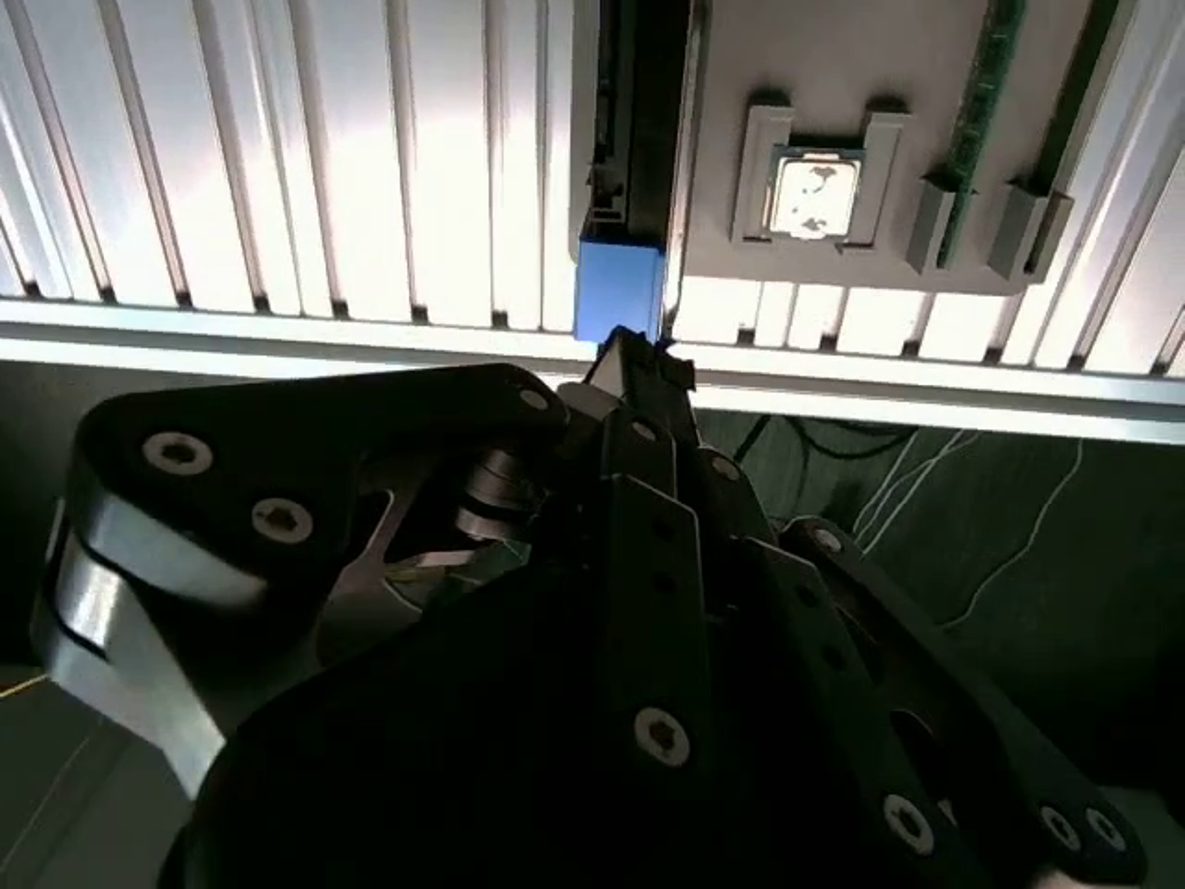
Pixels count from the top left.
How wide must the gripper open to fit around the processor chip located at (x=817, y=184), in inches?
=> approx. 1.3in
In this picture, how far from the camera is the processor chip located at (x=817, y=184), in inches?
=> approx. 11.6in
